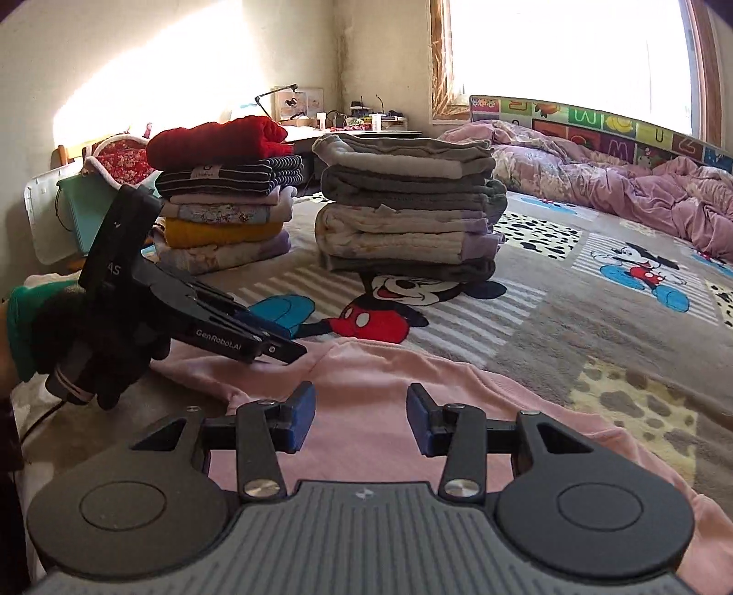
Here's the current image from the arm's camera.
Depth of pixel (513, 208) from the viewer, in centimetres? Approximately 86.2 centimetres.
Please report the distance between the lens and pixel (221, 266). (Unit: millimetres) Approximately 494 millimetres.
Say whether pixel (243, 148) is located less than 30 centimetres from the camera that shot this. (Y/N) N.
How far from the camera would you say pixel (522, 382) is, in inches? Approximately 10.4 inches.
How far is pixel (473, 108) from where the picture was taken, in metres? Approximately 1.456 metres.
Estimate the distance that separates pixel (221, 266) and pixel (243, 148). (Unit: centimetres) Approximately 18.4 centimetres.
